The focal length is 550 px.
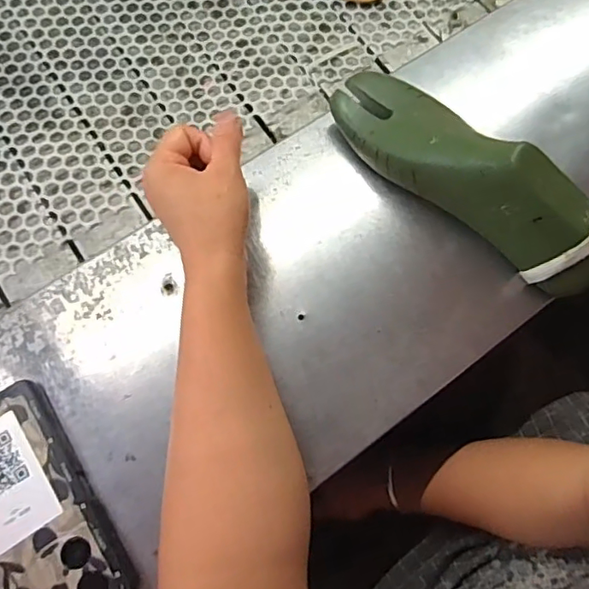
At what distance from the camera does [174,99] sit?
52.3cm

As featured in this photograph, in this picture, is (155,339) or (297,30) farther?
(297,30)

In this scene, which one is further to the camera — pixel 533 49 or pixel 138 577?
pixel 533 49

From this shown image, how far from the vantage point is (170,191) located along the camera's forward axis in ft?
1.24

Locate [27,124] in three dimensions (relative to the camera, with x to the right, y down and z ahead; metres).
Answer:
(-0.238, -0.154, 0.516)

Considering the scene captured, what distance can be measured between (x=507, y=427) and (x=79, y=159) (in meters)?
0.45

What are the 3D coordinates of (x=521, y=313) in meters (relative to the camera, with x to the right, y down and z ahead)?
(0.180, 0.014, 0.423)

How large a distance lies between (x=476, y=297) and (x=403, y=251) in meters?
0.07

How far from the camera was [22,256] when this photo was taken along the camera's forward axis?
480mm

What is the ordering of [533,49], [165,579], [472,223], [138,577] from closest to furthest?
1. [165,579]
2. [138,577]
3. [472,223]
4. [533,49]

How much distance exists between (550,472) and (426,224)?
207 mm

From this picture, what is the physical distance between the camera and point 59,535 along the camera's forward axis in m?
0.38

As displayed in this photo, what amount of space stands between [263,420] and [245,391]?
0.071 feet

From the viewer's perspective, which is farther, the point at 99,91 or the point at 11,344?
the point at 99,91

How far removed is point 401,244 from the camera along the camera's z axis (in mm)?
434

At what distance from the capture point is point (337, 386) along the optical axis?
16.05 inches

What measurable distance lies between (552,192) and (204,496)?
11.61 inches

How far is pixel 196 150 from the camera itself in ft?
1.33

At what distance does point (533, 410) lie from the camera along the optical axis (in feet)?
1.66

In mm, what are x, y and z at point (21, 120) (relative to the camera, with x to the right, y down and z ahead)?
(-244, -158, 517)

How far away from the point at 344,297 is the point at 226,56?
0.899 ft

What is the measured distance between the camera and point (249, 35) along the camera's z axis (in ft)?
1.76

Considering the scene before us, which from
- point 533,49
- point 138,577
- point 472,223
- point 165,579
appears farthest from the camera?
point 533,49
